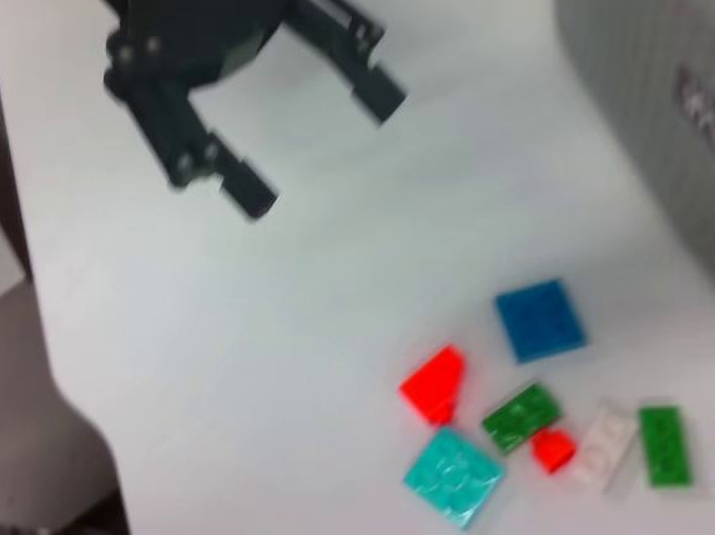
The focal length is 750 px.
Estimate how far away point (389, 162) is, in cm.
38.9
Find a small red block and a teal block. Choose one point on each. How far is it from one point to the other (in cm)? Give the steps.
Small red block: pixel (431, 388), depth: about 32.1 cm
Teal block: pixel (453, 475), depth: about 31.0 cm
Difference in the image plane: about 3.4 cm
Depth difference = 32.1 - 31.0 = 1.1 cm
Distance = sqrt(difference in the image plane^2 + depth difference^2) = sqrt(3.4^2 + 1.1^2) = 3.6 cm
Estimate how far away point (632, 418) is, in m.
0.301
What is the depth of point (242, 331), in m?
0.371
